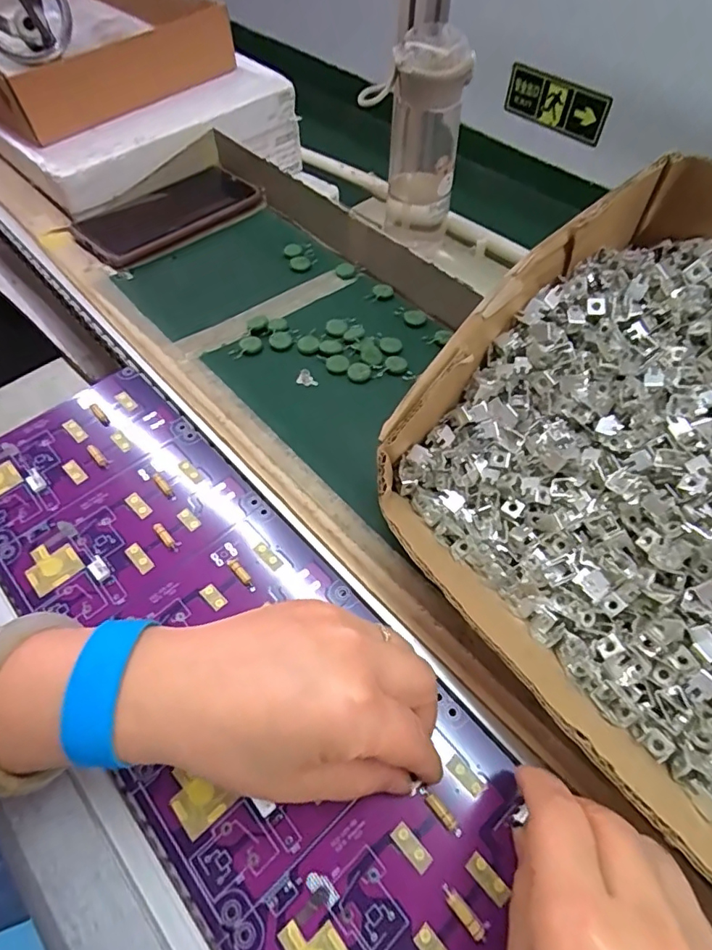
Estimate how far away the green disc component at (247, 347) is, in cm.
38.7
